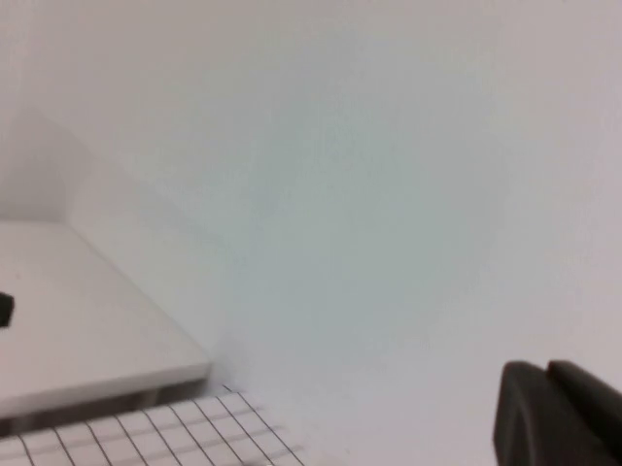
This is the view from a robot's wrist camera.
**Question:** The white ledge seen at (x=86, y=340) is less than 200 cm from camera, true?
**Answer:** Yes.

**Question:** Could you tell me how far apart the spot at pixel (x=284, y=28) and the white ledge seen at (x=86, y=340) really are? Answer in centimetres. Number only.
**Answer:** 49.6

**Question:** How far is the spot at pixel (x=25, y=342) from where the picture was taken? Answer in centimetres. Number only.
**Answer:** 77.7

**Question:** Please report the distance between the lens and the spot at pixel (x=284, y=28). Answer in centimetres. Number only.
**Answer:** 74.5

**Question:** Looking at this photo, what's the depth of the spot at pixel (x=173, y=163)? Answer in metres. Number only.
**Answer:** 0.899

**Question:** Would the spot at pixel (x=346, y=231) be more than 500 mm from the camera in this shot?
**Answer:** Yes.

